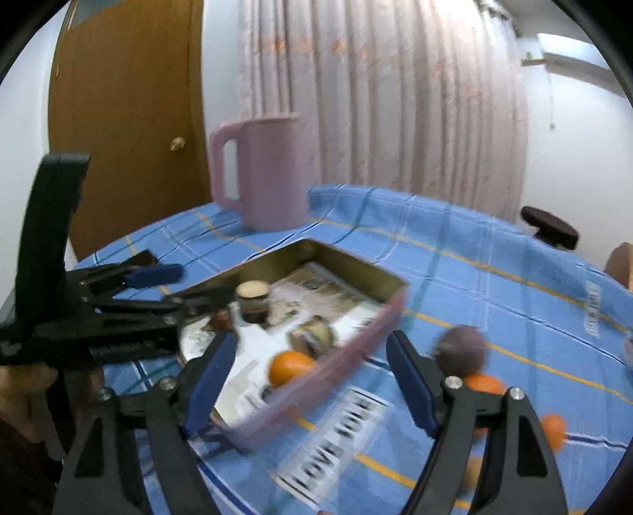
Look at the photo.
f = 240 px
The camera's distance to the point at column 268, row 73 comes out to 729 millimeters.
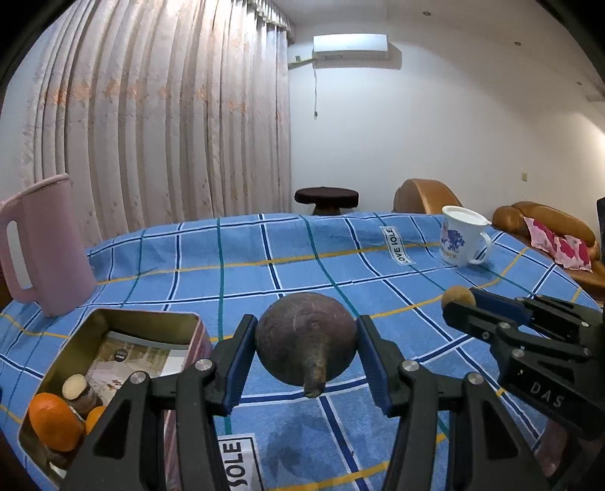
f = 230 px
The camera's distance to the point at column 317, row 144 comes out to 2375 millimeters.
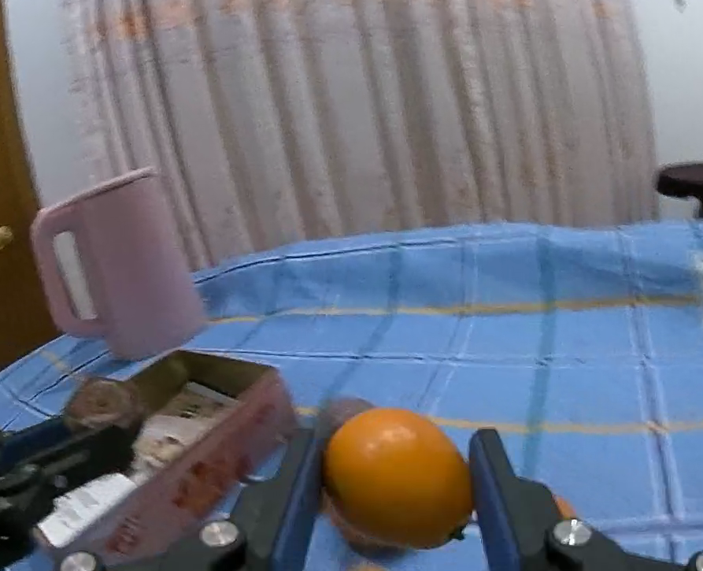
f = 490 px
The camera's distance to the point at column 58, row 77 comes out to 931 millimeters.
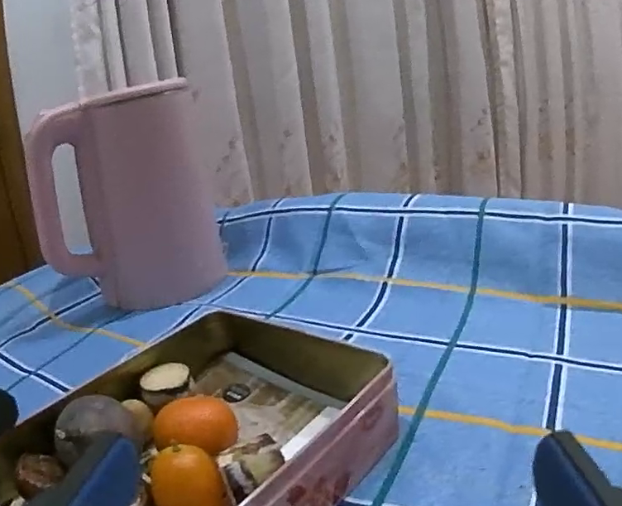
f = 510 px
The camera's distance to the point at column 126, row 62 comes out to 963 millimeters.
